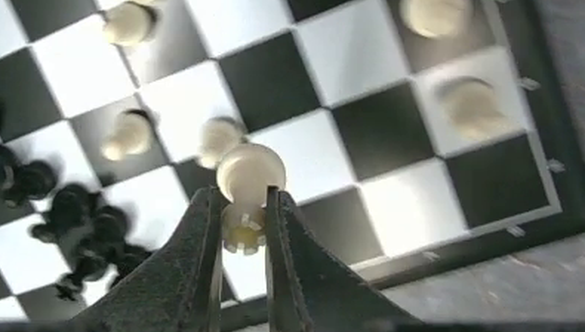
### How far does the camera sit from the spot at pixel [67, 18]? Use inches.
9

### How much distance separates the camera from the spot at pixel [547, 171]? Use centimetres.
23

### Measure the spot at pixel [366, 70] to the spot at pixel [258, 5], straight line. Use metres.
0.04

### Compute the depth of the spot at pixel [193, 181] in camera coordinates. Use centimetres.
25

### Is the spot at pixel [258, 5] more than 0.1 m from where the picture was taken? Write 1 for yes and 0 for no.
1

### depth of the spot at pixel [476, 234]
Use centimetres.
24

